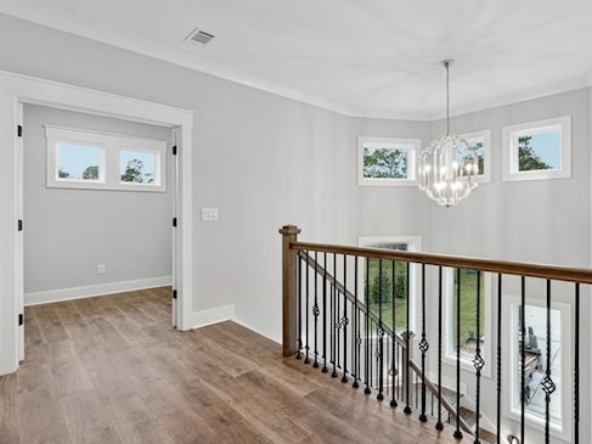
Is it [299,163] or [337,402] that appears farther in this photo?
[299,163]

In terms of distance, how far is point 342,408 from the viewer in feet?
7.02

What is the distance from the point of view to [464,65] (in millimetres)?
3559

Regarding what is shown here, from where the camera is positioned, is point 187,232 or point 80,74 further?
point 187,232

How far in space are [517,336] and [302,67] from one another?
446cm

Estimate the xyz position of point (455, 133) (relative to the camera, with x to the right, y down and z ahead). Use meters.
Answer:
(2.51, -1.40, 5.36)

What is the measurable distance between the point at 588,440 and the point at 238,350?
4344 mm

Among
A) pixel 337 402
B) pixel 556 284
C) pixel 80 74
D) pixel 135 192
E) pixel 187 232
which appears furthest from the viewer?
pixel 135 192

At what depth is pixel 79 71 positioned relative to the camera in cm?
297

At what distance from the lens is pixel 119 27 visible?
2970 millimetres

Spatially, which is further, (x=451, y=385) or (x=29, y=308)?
(x=451, y=385)

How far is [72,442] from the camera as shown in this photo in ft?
6.29

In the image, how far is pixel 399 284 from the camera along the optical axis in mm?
5813

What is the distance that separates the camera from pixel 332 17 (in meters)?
2.72

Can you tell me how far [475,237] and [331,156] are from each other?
248cm

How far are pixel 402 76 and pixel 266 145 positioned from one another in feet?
5.77

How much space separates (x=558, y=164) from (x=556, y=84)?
99 cm

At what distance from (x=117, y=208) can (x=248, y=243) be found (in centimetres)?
239

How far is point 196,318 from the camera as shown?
11.8ft

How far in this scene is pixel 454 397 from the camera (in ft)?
18.0

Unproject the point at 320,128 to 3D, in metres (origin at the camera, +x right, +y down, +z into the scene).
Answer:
(0.35, -1.30, 4.85)

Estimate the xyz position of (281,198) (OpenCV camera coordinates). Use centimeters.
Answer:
(-17, -29, 438)

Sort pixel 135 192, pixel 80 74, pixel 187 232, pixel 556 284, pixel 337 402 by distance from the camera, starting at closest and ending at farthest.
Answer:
pixel 337 402 < pixel 80 74 < pixel 187 232 < pixel 556 284 < pixel 135 192
